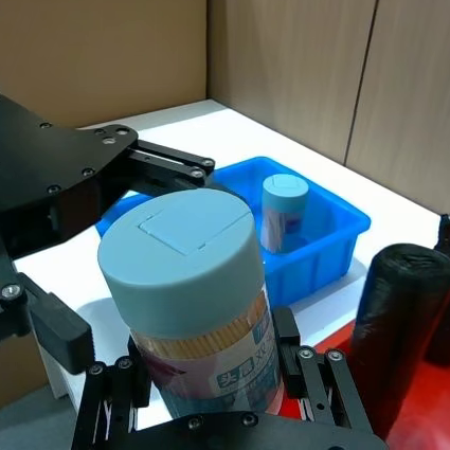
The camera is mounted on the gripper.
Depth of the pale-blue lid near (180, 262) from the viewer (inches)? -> 4.3 in.
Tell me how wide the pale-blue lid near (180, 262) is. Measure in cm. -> 4.2 cm.
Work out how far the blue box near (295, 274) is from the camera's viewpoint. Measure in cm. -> 39.7 cm.
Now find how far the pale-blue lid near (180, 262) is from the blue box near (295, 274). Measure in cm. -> 31.0 cm.
